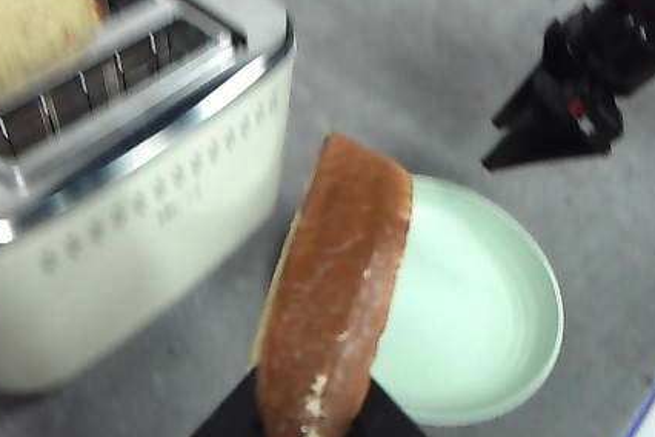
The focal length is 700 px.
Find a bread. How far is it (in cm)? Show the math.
Pixel: (331, 283)
Edge pixels: (263, 313), (376, 343)
Size in pixels = √((376 − 263)² + (343 − 313)²) = 117 px
Physical size ≈ 1.6 cm
Distance from the camera = focal length × physical size ÷ size in pixels = 700 × 1.6 ÷ 117 = 9.6 cm
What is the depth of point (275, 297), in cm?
9.5
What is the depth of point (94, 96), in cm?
39.1
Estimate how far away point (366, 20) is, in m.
0.72
